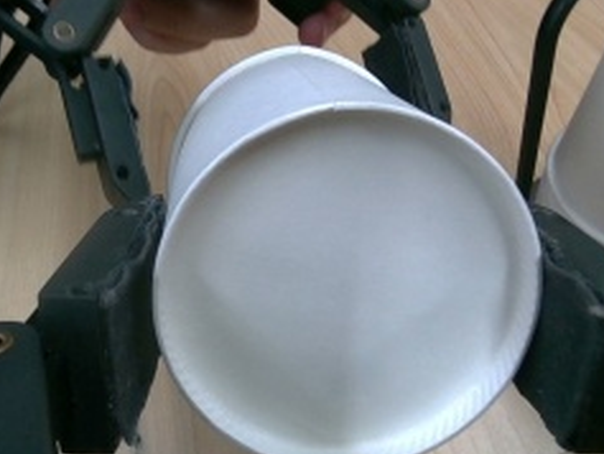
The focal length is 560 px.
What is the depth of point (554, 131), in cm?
29.6
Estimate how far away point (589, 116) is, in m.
0.176
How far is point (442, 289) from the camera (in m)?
0.080
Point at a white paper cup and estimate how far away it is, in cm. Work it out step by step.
Pixel: (345, 289)
Opposite edges: (228, 435), (432, 117)
Size in pixels = √((432 - 228)² + (435 - 117)²) = 378 px
Real size ≈ 5.3 cm
Depth = focal length · real size / size in pixels = 560 · 5.3 / 378 = 7.9 cm
